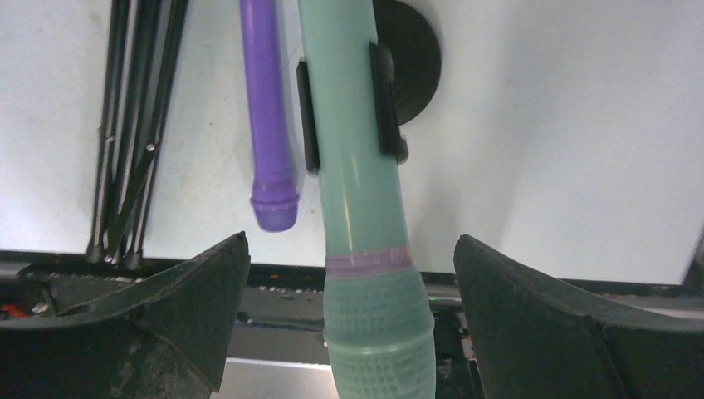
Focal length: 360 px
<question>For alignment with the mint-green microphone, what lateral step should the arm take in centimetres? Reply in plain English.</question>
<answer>Roughly 0.8 centimetres right.</answer>
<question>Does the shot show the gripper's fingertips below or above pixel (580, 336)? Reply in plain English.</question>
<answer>In the shot, the gripper's fingertips are above pixel (580, 336).</answer>
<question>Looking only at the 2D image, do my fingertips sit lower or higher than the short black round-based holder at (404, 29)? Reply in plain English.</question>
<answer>The fingertips are lower in the 2D image.</answer>
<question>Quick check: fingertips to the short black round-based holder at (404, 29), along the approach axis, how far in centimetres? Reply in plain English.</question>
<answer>Roughly 22.2 centimetres ahead of the tips.</answer>
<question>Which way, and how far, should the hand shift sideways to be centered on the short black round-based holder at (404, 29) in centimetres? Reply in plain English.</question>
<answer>4.4 centimetres right or so.</answer>
